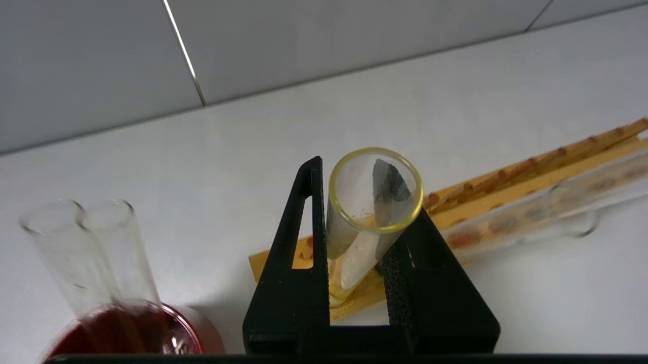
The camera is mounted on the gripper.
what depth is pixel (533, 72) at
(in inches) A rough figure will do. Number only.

15

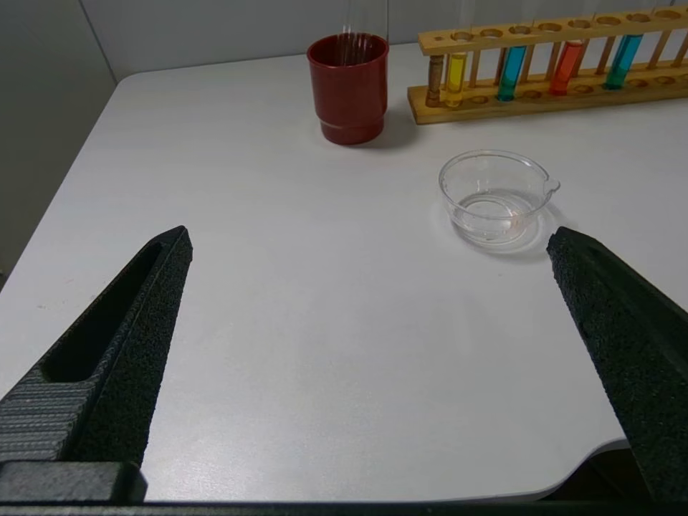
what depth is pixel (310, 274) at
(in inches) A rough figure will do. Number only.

15

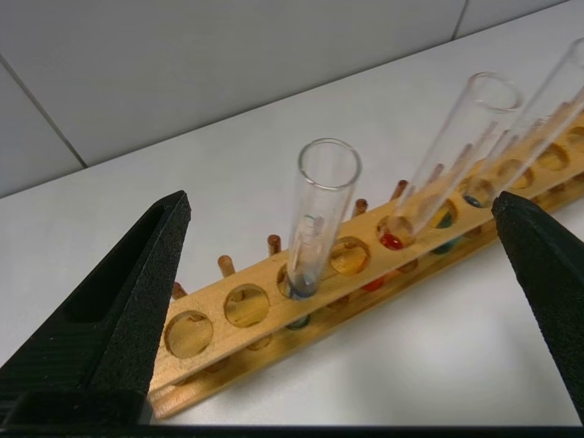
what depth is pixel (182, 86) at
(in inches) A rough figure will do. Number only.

13

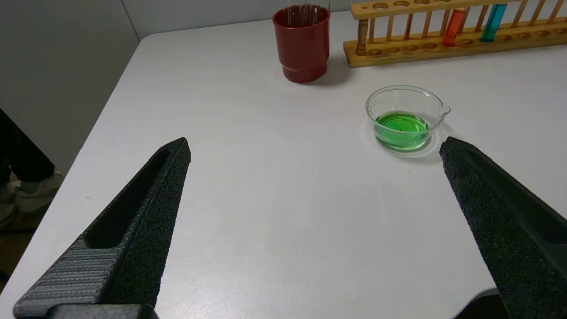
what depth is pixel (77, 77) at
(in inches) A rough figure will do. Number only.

30

